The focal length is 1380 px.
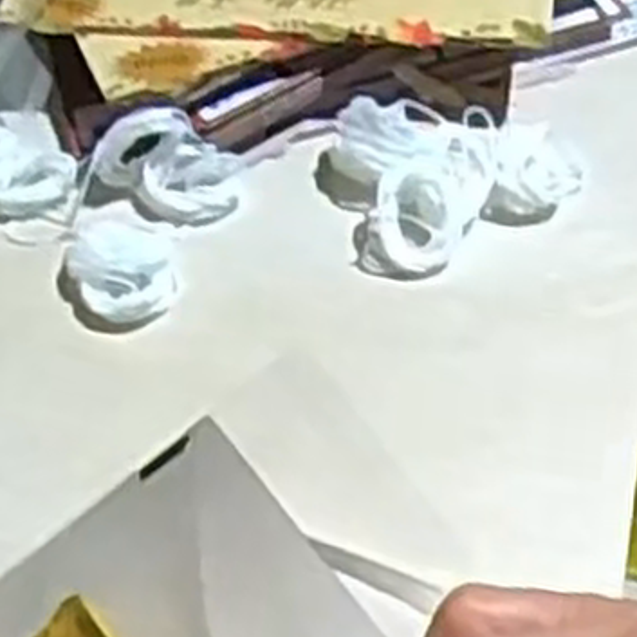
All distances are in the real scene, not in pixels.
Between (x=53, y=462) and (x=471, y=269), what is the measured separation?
13.4 cm

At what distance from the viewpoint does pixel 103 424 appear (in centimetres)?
38.4

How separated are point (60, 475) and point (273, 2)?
0.604 feet

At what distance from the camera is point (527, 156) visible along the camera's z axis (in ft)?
1.42

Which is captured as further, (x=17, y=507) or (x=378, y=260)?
(x=378, y=260)

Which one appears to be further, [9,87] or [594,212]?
[9,87]

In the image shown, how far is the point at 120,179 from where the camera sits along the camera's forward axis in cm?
44.6

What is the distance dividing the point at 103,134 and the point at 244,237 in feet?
0.19

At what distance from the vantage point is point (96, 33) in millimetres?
465

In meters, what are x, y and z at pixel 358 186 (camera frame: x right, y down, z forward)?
(0.013, -0.042, 0.438)

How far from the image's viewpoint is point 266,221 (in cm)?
43.5

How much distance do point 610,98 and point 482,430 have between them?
0.495 feet

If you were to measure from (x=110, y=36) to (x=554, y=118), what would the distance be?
150 millimetres

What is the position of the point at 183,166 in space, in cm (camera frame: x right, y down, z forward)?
(-4.4, -4.9, 44.5)

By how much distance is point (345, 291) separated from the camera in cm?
41.6

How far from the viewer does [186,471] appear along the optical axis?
0.33 metres

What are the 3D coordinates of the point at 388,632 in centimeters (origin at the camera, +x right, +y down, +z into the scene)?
(1.7, 7.5, 33.0)

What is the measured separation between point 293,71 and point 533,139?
0.269 ft

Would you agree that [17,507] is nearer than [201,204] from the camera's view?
Yes

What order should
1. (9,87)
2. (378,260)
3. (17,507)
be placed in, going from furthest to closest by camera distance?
1. (9,87)
2. (378,260)
3. (17,507)

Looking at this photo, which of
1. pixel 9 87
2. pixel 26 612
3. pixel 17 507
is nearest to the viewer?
pixel 26 612

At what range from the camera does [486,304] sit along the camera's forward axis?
403 millimetres

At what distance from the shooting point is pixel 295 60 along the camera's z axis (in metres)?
0.45
